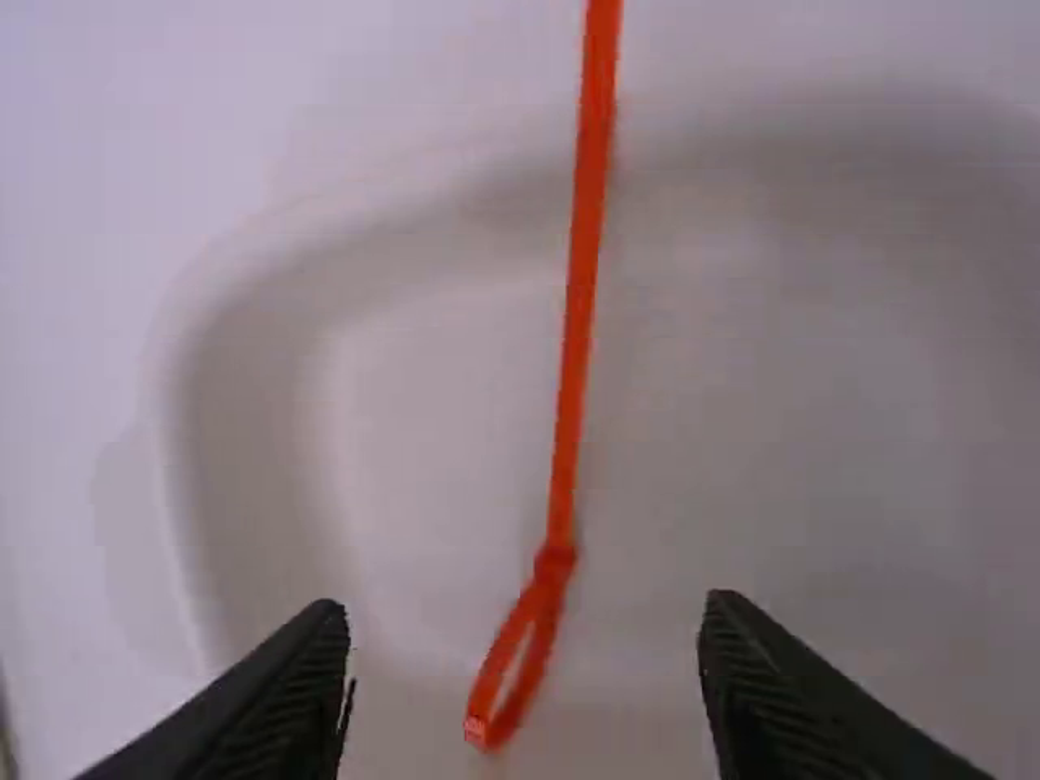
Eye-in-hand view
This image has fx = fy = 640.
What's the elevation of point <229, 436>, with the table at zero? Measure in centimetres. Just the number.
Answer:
2.9
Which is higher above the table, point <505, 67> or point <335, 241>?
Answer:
point <335, 241>
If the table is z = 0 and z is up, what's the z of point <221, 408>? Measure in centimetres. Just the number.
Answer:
3.1
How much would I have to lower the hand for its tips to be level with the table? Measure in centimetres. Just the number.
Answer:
7.0
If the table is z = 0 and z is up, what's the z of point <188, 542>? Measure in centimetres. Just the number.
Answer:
4.0
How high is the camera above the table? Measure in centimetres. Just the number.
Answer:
15.5
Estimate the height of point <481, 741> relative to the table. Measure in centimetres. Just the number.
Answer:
1.6
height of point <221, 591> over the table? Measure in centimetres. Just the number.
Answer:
3.6
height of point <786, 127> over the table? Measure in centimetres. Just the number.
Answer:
3.5
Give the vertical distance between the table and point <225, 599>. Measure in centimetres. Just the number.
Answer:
3.6
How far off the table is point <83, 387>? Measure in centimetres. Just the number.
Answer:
0.0
